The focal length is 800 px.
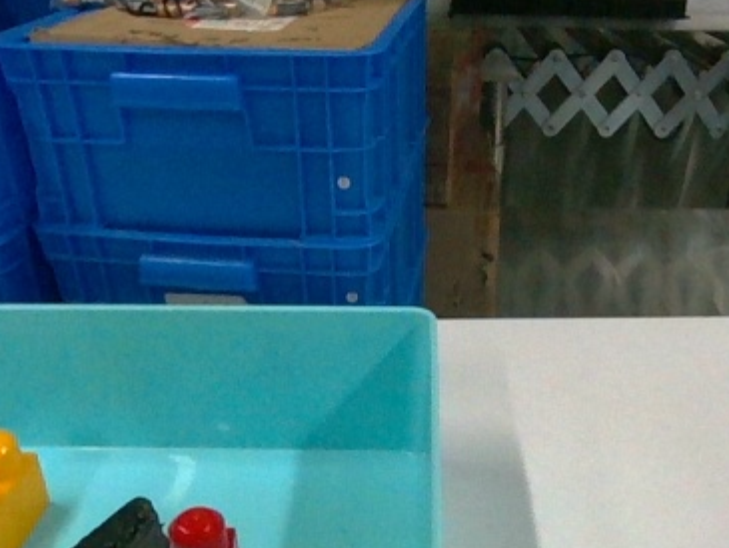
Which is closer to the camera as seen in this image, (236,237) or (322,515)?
(322,515)

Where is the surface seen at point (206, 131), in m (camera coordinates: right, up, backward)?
(-0.128, 0.115, -0.669)

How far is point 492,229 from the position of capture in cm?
112.2

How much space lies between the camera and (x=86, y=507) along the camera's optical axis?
0.465 m

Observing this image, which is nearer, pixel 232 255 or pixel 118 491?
pixel 118 491

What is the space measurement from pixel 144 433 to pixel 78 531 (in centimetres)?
7.8

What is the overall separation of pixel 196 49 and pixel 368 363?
0.312 meters

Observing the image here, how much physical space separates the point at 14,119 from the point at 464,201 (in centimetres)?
60.4

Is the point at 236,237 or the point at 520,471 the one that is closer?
the point at 520,471

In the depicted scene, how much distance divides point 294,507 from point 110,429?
13.4 cm

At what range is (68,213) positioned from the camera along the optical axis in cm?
72.7

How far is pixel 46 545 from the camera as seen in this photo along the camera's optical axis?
0.437 metres

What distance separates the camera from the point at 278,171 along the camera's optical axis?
67.7 cm

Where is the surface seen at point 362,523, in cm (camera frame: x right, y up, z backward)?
(-0.1, -14.1, -44.7)

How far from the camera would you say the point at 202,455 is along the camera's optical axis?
50.5 cm

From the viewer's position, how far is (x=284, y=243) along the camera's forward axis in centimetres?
69.9

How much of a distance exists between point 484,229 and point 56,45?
0.626m

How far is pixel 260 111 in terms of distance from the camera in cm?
65.4

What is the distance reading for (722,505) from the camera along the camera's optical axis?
45.9 cm

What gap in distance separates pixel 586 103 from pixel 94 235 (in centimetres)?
108.3

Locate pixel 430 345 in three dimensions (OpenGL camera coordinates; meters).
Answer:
(0.036, -0.039, -0.435)
